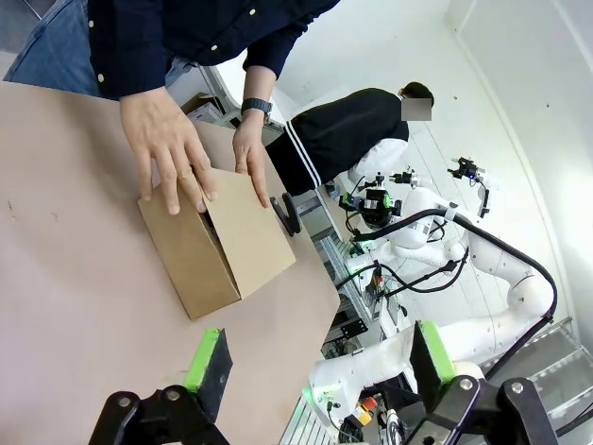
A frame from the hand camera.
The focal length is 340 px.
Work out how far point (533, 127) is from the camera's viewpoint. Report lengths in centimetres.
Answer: 242.3 cm
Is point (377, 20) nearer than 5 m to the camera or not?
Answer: yes
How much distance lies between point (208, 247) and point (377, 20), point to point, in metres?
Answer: 2.893 m
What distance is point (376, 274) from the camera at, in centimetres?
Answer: 232.9 cm
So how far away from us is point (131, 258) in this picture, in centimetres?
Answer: 38.6 cm
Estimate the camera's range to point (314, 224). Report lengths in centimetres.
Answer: 295.2 cm
